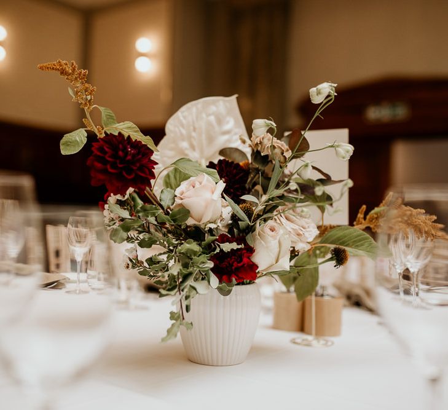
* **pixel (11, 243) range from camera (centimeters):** 85.1
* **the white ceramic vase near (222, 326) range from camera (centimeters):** 114.0
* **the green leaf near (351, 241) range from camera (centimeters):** 120.5
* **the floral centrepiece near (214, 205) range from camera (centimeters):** 107.5
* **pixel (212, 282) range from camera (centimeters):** 106.0
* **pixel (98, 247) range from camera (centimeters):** 82.1
